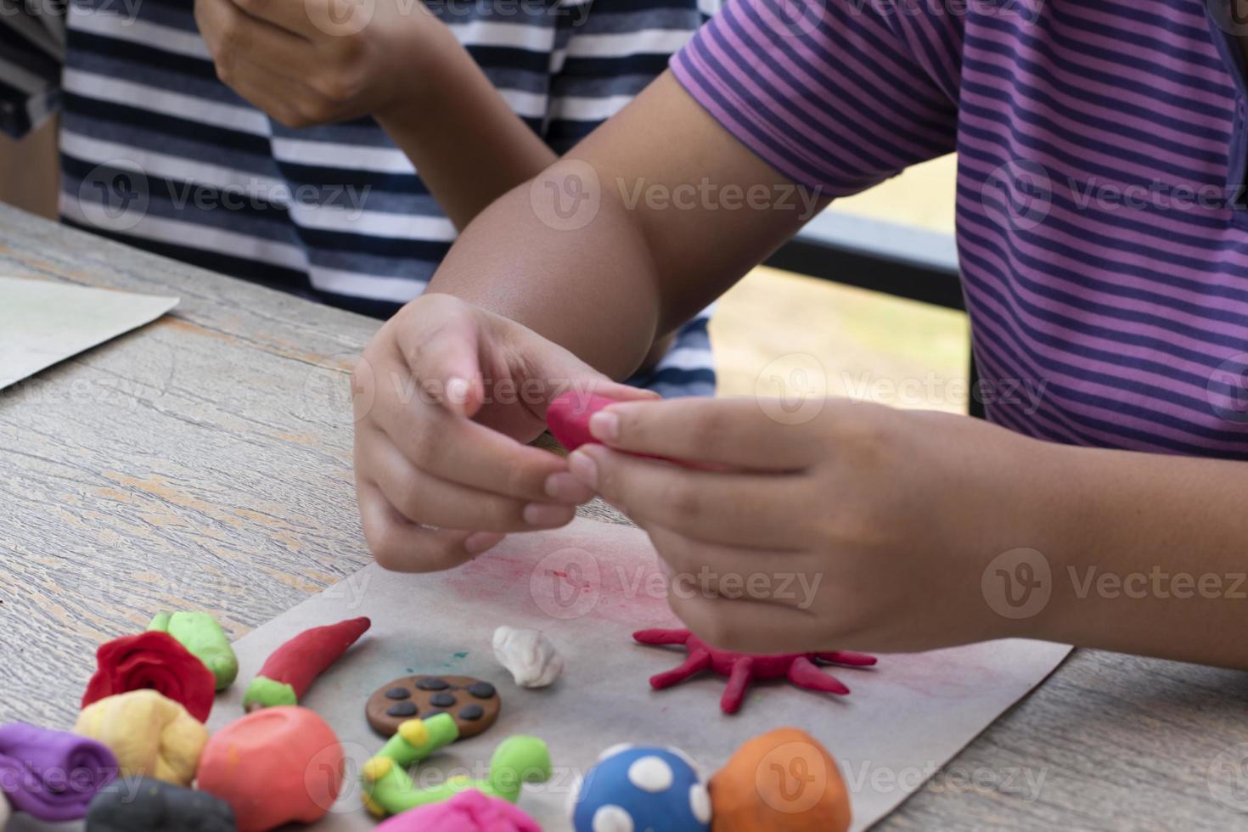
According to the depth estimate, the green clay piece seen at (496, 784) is 19 inches from the camera.
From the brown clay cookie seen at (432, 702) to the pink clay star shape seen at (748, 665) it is 4 inches.
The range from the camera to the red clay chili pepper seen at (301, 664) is 21 inches.
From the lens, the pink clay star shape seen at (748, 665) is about 21 inches away.
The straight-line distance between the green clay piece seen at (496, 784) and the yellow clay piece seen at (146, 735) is 4 inches.
